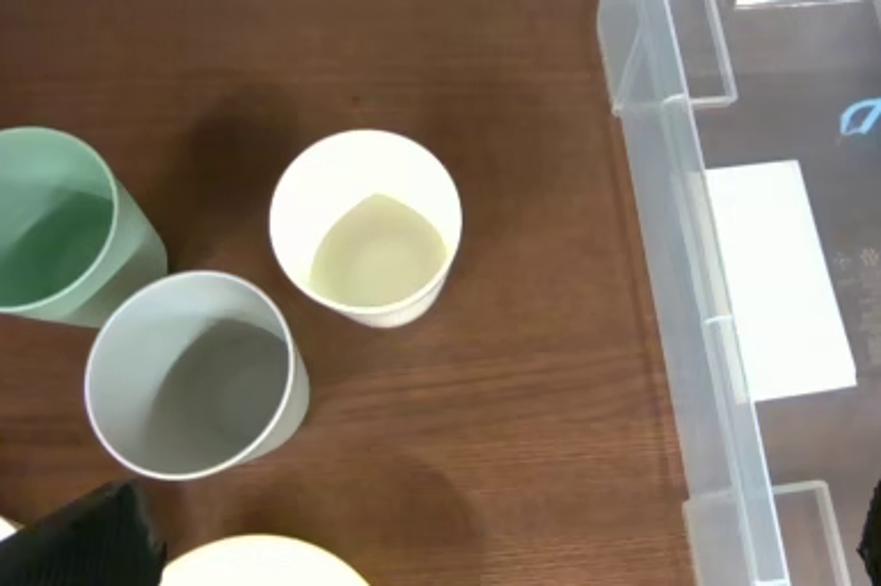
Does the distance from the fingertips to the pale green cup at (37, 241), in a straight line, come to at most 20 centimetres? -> No.
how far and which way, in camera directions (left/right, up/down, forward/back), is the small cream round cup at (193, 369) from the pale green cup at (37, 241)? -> 7.6 centimetres to the right, 6.0 centimetres down, 0.5 centimetres back.
